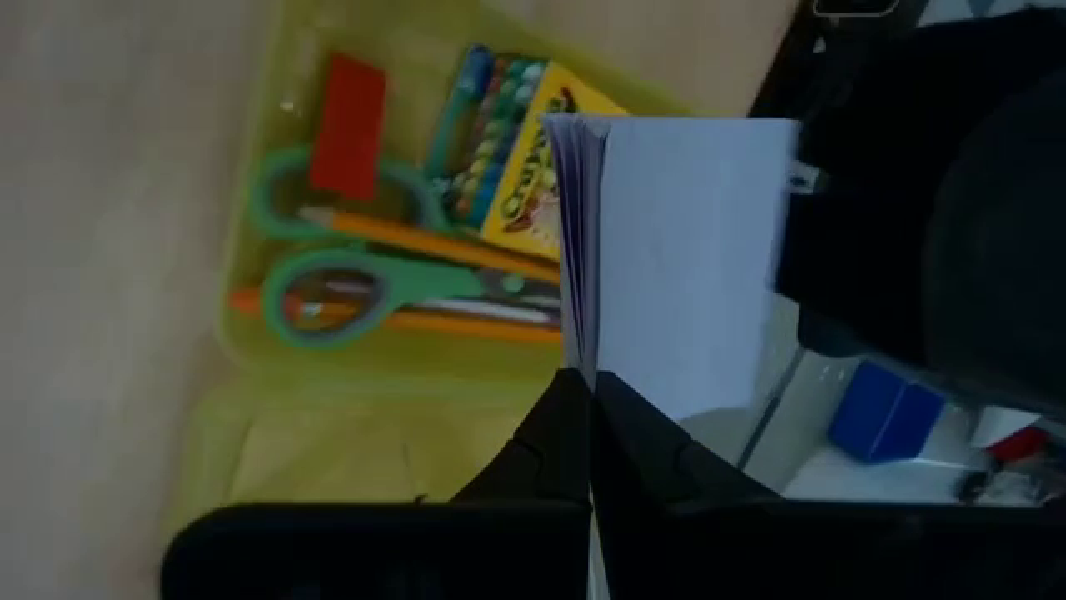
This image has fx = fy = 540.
In the depth comparison of the yellow-green crayon box and the red eraser, the closer one is the red eraser.
The red eraser has a width of 2.1 cm.
At full length, the red eraser measures close to 4.8 cm.
